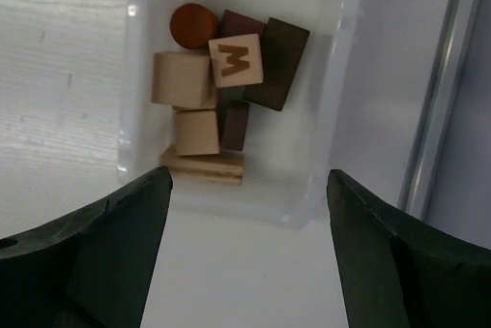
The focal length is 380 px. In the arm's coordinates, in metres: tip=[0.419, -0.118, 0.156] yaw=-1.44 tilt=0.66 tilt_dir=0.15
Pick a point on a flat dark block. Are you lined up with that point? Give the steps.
Flat dark block: pixel (277, 63)
Where the gripper would land if it went straight down: (259, 113)
Gap right in the image ≈ 0.013 m
Gap up in the image ≈ 0.038 m
Image right, in the arm's axes = (cos(yaw), sin(yaw)) = (cos(-1.44), sin(-1.44)) = (0.130, -0.991)
Image up, in the arm's axes = (-sin(yaw), cos(yaw)) = (0.991, 0.130)
Move = gap right * image right + gap up * image up = 0.013 * (0.130, -0.991) + 0.038 * (0.991, 0.130) = (0.039, -0.008) m
New position = tip + move = (0.419, -0.118) + (0.039, -0.008) = (0.458, -0.126) m
Length of the move = sqrt(0.039^2 + (-0.008)^2) = 0.040 m
Lined up (within 0.02 m)? 0.040 >= 0.02, so no
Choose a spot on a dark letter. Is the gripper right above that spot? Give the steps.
Dark letter: pixel (236, 59)
Where the gripper would land if it went straight down: (259, 113)
Gap right in the image ≈ -0.013 m
Gap up in the image ≈ 0.042 m
Image right, in the arm's axes = (cos(yaw), sin(yaw)) = (cos(-1.44), sin(-1.44)) = (0.130, -0.991)
Image up, in the arm's axes = (-sin(yaw), cos(yaw)) = (0.991, 0.130)
Move = gap right * image right + gap up * image up = -0.013 * (0.130, -0.991) + 0.042 * (0.991, 0.130) = (0.040, 0.018) m
New position = tip + move = (0.419, -0.118) + (0.040, 0.018) = (0.459, -0.100) m
Length of the move = sqrt(0.040^2 + 0.018^2) = 0.044 m
Lined up (within 0.02 m)? 0.044 >= 0.02, so no
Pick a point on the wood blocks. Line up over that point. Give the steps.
Wood blocks: pixel (197, 132)
Where the gripper would land if it went straight down: (259, 113)
Gap right in the image ≈ -0.041 m
Gap up in the image ≈ -0.008 m
Image right, in the arm's axes = (cos(yaw), sin(yaw)) = (cos(-1.44), sin(-1.44)) = (0.130, -0.991)
Image up, in the arm's axes = (-sin(yaw), cos(yaw)) = (0.991, 0.130)
Move = gap right * image right + gap up * image up = -0.041 * (0.130, -0.991) + (-0.008) * (0.991, 0.130) = (-0.013, 0.040) m
New position = tip + move = (0.419, -0.118) + (-0.013, 0.040) = (0.406, -0.078) m
Length of the move = sqrt((-0.013)^2 + 0.040^2) = 0.042 m
Lined up to begin with (within 0.02 m)? 0.042 >= 0.02, so no
